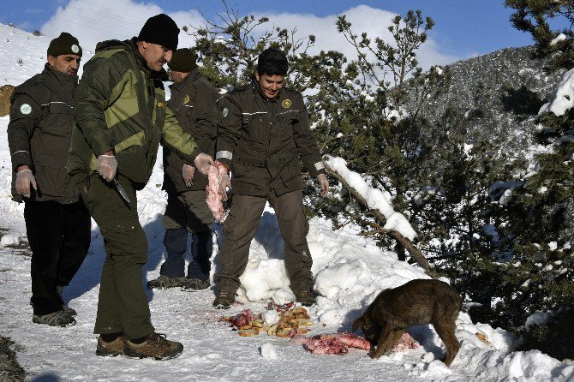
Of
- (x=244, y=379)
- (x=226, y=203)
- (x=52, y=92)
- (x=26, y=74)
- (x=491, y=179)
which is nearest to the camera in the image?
(x=244, y=379)

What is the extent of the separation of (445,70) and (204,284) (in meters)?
8.75

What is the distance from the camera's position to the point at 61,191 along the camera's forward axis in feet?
15.0

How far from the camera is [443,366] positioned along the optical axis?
3551 mm

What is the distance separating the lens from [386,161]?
11.1 metres

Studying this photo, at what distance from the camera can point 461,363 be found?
12.2 feet

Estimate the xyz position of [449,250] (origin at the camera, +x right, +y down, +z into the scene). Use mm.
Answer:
(3533, 1296, 11773)

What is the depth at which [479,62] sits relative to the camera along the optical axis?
49.8 ft

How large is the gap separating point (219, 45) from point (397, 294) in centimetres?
741

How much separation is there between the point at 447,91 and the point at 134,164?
34.0 ft

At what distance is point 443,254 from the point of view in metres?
11.8

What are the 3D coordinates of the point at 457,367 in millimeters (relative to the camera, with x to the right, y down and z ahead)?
(1167, 1208, 3711)

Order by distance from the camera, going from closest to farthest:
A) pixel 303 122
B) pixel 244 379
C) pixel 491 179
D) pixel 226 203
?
pixel 244 379
pixel 303 122
pixel 226 203
pixel 491 179

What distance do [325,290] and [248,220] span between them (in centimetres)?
103

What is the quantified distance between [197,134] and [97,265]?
2.37m

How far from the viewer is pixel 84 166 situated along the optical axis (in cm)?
360

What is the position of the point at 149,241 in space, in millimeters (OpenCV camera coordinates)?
(-2075, 756, 8164)

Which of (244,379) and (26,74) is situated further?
(26,74)

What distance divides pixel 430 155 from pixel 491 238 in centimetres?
219

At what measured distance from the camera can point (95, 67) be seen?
347 centimetres

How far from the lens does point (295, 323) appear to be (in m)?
4.63

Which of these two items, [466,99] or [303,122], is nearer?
[303,122]

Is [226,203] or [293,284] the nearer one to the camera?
[293,284]
